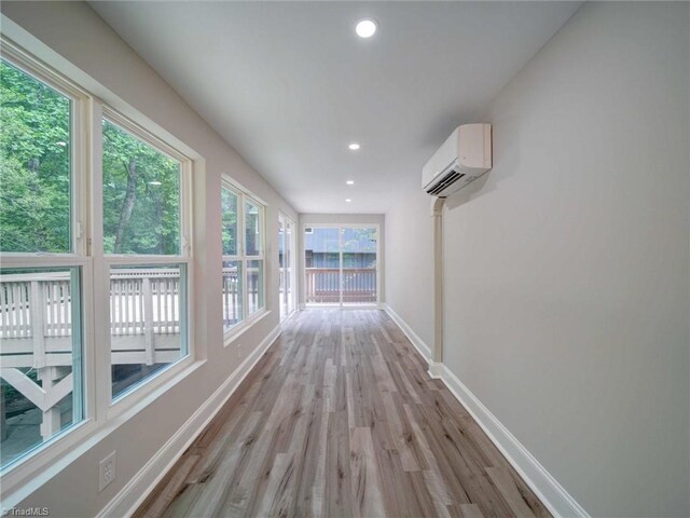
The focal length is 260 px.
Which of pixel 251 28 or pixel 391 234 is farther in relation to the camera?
pixel 391 234

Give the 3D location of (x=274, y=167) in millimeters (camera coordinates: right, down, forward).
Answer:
(-868, -1120, 3141)

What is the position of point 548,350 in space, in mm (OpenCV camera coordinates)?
(1084, 486, 1362)

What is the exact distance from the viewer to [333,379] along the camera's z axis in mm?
2725

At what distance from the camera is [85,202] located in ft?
4.02

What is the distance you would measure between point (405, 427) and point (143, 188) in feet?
8.13

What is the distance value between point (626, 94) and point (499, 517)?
197cm

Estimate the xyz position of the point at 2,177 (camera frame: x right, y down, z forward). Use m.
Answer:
(-1.27, -0.30, 0.95)

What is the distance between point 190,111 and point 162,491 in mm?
2408

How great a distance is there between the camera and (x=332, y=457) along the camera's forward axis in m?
1.66

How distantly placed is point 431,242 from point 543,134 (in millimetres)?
1649

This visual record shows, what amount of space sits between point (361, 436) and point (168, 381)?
139 centimetres

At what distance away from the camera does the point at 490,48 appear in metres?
1.34

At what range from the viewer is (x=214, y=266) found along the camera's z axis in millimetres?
2203

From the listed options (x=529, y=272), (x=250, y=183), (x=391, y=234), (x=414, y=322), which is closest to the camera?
(x=529, y=272)

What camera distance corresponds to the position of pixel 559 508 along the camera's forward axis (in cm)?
128

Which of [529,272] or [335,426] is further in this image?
[335,426]

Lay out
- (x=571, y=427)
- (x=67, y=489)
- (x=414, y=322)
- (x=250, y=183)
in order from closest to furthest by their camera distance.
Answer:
1. (x=67, y=489)
2. (x=571, y=427)
3. (x=250, y=183)
4. (x=414, y=322)

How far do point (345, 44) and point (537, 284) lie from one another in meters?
1.65

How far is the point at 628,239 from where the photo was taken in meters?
0.98

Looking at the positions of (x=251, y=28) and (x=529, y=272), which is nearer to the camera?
(x=251, y=28)

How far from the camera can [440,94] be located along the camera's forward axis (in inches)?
67.8

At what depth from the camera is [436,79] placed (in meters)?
1.57
